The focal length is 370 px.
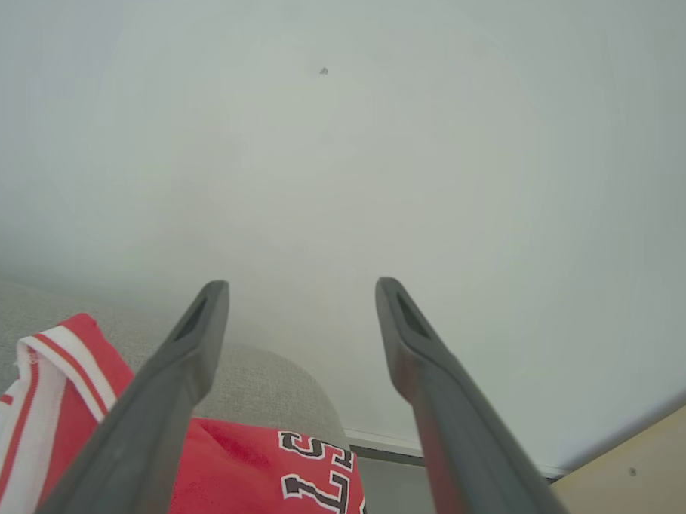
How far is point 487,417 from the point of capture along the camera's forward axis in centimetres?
6.6

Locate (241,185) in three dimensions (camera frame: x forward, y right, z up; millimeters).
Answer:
(343, -94, 67)

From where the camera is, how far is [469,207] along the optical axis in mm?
399

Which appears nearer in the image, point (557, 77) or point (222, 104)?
point (222, 104)

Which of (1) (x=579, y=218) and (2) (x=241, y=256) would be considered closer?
(2) (x=241, y=256)

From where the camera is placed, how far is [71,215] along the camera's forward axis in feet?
1.07

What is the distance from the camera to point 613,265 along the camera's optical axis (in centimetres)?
47.2

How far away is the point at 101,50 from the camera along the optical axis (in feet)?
0.90

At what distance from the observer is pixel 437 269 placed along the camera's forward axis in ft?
1.41

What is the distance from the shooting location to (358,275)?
1.351ft

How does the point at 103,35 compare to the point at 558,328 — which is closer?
the point at 103,35

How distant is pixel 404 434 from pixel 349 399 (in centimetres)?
13.2

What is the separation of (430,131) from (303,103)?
0.393 ft

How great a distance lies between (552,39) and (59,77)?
1.339ft

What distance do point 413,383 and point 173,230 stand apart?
330 millimetres

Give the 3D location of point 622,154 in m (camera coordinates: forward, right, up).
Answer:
(0.402, 0.289, 0.106)

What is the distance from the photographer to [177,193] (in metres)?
0.34

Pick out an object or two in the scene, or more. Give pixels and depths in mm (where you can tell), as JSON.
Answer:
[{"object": "pale wall", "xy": [317, 131], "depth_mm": 334}, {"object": "garment", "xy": [255, 470]}]
